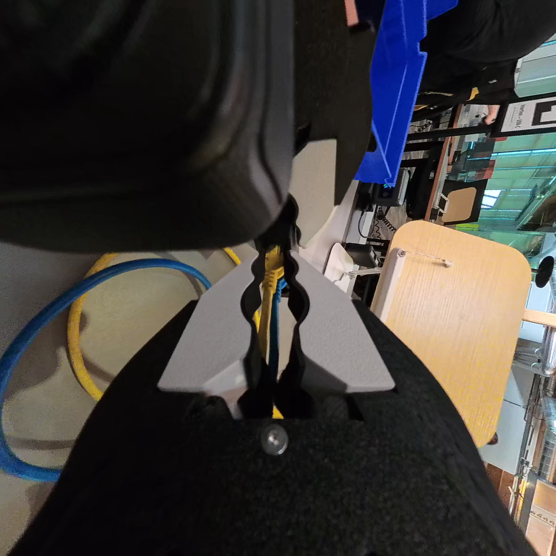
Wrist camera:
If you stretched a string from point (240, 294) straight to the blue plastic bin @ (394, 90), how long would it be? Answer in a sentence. I'd say 18.8 in.
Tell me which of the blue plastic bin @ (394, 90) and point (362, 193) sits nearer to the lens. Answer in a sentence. The blue plastic bin @ (394, 90) is the nearer one.
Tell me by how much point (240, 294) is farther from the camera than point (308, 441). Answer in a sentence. I'd say 1.9 in.
